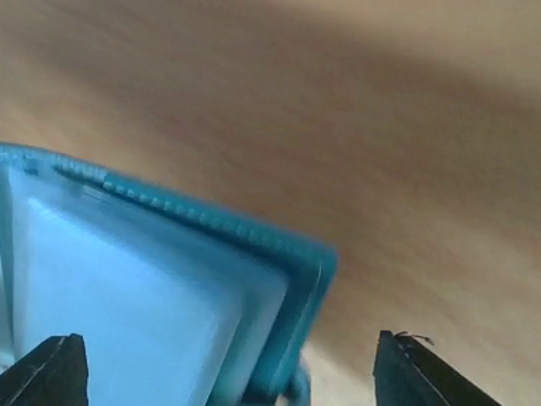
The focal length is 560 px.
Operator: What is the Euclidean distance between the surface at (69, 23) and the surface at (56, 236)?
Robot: I get 270 mm.
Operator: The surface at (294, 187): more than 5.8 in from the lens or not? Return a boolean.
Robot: true
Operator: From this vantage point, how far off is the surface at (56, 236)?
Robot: That's 126 mm.
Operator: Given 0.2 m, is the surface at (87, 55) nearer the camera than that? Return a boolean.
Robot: false
